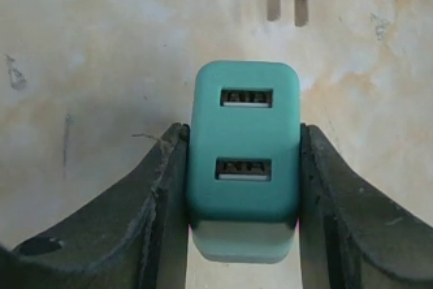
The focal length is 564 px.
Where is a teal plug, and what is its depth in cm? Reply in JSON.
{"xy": [246, 160], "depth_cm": 12.7}
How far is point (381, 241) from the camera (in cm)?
7.5
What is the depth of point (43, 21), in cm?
16.4
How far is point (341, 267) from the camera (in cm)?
7.4
